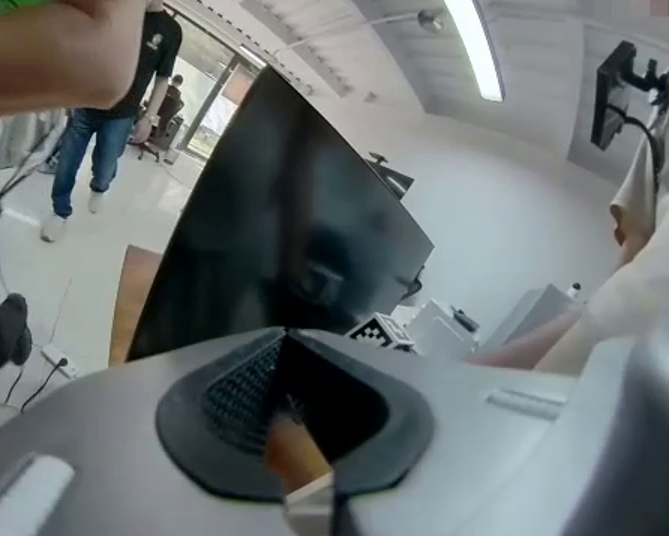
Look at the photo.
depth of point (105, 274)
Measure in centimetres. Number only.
97.8

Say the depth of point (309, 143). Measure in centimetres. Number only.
18.5

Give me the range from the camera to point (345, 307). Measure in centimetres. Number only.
41.5

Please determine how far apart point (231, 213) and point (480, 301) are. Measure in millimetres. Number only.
2317

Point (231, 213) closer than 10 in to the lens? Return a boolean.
true

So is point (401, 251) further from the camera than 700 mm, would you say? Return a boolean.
false

